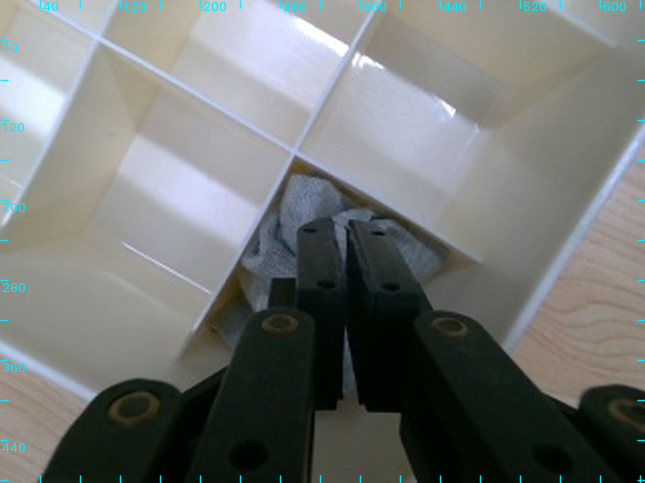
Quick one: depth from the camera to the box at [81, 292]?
12.1 cm
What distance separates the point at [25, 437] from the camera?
16.7 cm
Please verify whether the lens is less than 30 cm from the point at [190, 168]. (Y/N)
Y
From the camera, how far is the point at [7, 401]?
16.5 cm
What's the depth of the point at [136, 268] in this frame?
15.4 cm
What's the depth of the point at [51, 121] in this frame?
15.4 cm
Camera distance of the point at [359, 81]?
15.7 cm
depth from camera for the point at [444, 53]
15.7 cm
